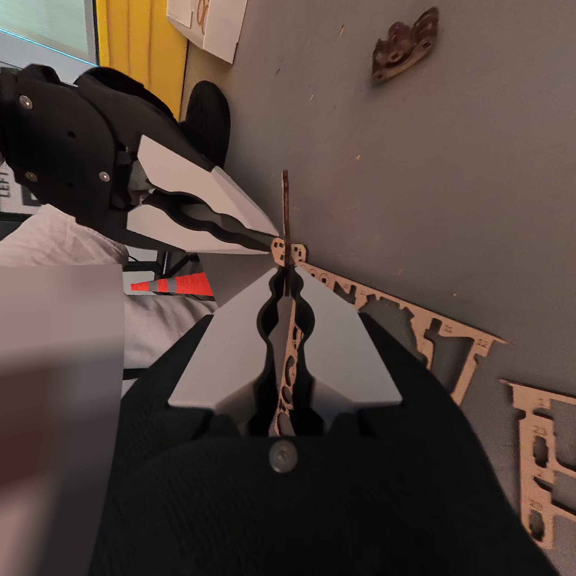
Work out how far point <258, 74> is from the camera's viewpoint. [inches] 9.1 in.
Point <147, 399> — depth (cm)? 6.5 cm.
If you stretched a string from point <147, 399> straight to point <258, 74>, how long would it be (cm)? 28.6 cm.
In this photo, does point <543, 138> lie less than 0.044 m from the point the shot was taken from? No.
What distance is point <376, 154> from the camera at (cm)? 14.2 cm.
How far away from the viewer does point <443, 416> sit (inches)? 2.4 in.
